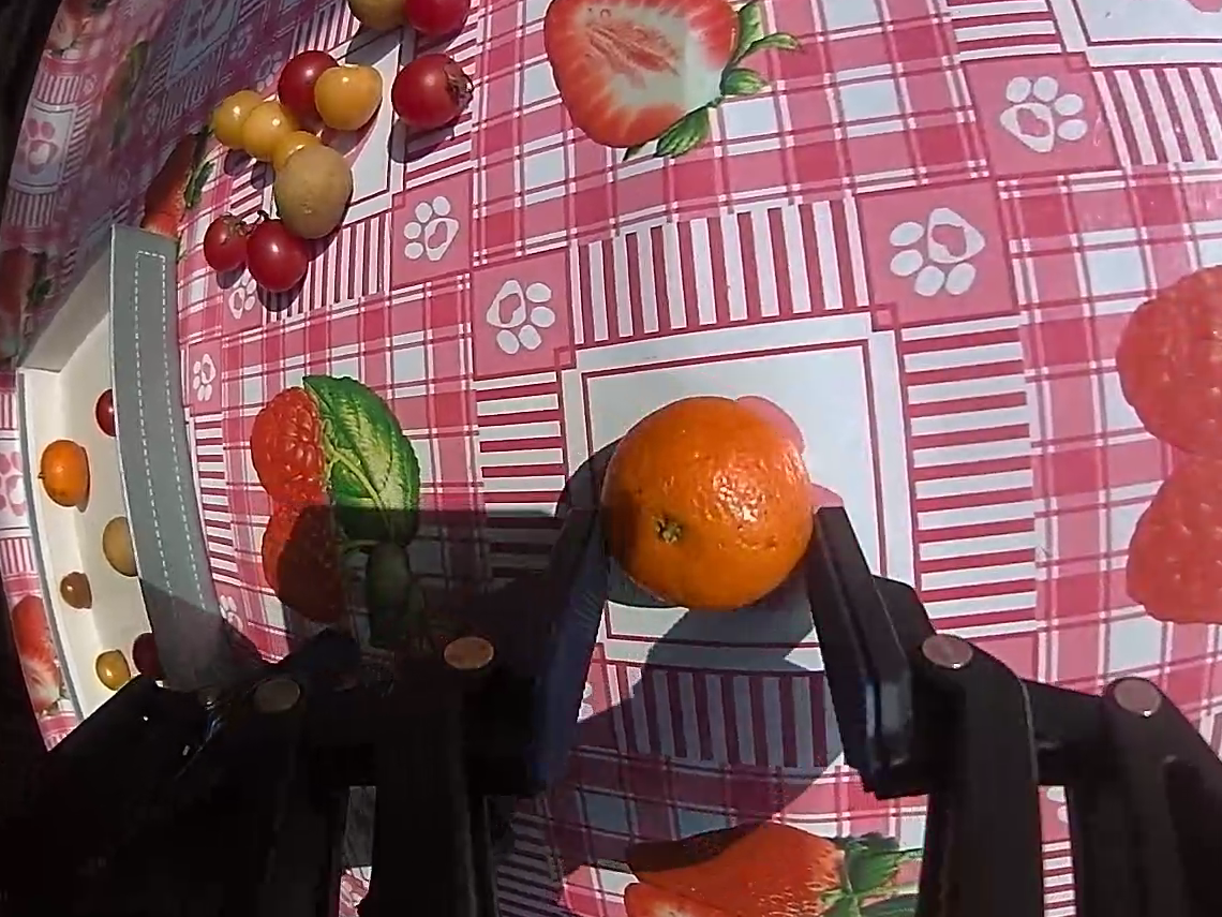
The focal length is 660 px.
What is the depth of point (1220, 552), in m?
0.104
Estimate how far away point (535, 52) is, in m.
0.163
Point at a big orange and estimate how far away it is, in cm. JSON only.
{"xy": [705, 493], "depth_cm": 10.4}
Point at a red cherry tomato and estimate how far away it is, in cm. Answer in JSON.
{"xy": [437, 4], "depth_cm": 15.9}
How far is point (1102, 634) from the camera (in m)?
0.112
